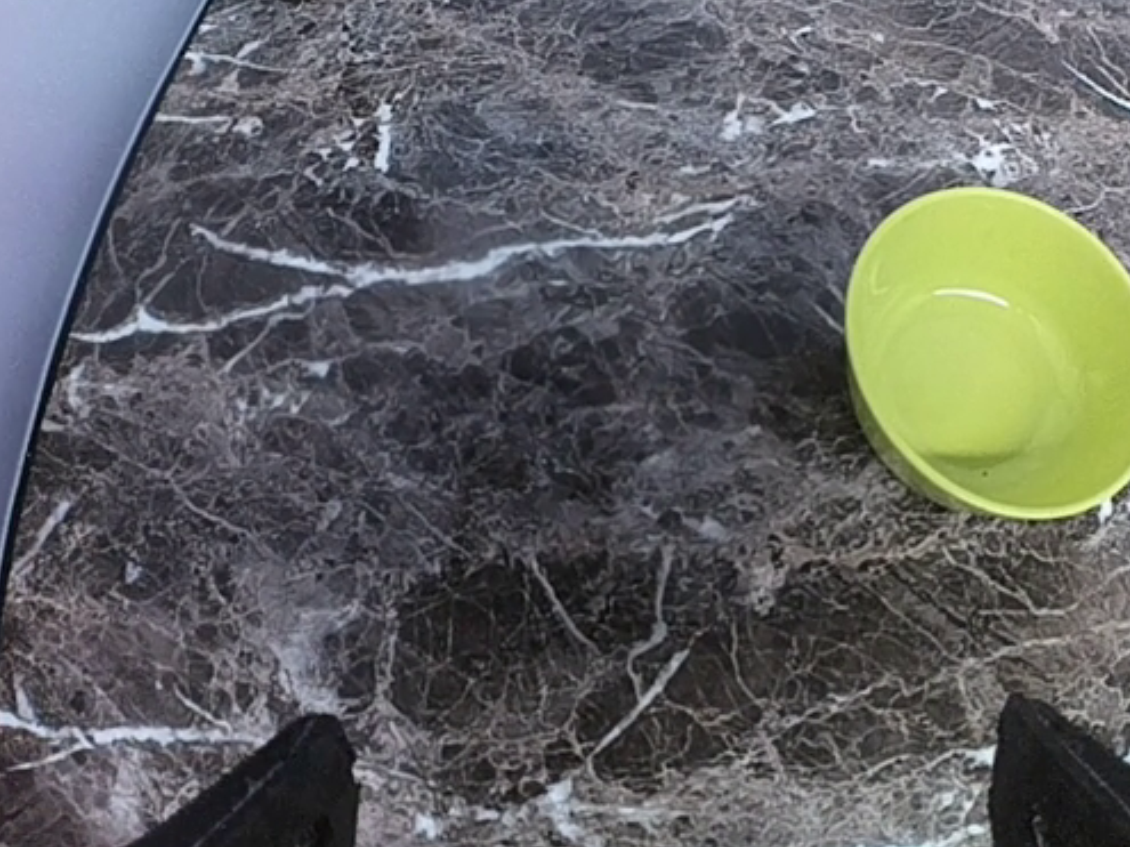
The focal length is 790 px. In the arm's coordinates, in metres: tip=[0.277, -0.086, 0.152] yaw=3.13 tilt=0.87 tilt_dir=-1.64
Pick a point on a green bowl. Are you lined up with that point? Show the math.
Green bowl: at (1007, 382)
Going straight down, the gripper lands at: (640, 730)
Error right in the picture ≈ 0.131 m
Error up in the picture ≈ 0.111 m
Picture right, in the arm's axes = (cos(yaw), sin(yaw)) = (cos(3.13), sin(3.13)) = (-1.000, 0.012)
Picture up, in the arm's axes = (-sin(yaw), cos(yaw)) = (-0.012, -1.000)
Move = error right × picture right + error up × picture up = 0.131 × (-1.000, 0.012) + 0.111 × (-0.012, -1.000) = (-0.132, -0.109) m
Goal = tip + move = (0.277, -0.086) + (-0.132, -0.109) = (0.145, -0.195) m
Length of the move = √((-0.132)² + (-0.109)²) = 0.171 m
Lined up (within 0.02 m)? 0.171 ≥ 0.02, so no
